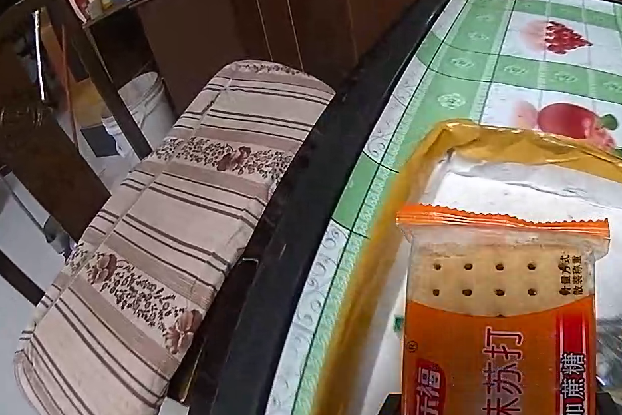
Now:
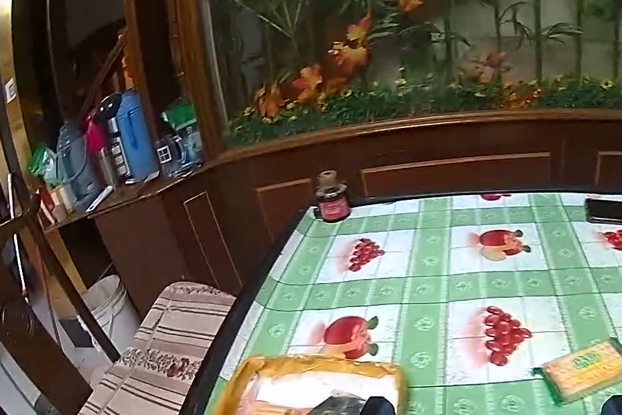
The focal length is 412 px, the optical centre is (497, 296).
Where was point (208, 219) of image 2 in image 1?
[280, 4]
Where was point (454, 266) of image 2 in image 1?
out of view
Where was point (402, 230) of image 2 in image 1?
[604, 28]
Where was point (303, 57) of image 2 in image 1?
out of view
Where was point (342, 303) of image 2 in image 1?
[553, 86]
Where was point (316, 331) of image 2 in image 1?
[522, 111]
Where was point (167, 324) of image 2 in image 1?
[223, 107]
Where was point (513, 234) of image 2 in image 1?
out of view
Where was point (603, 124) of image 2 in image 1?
out of view
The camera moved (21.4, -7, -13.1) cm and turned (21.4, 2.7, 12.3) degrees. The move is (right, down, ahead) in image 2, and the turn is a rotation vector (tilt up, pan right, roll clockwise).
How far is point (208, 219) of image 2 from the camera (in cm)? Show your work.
In image 1: (280, 4)
Lens distortion: too large to triangulate
Estimated depth ≈ 123.8 cm
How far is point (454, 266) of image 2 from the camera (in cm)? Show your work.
In image 1: out of view, so can't triangulate
Estimated depth ≈ 58.6 cm
